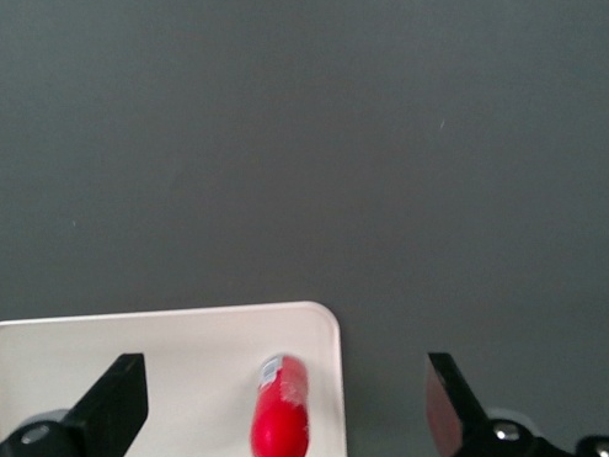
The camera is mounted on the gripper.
> Which way, and how far, should the hand shift sideways to be centered on the bottle? [millimetres]
left 15
> Along the gripper's forward direction, how far do the fingertips have left to the bottle? [millimetres]
196
> How much should the hand move up or down, in its own frame, to line up with the bottle? [millimetres]
down 157
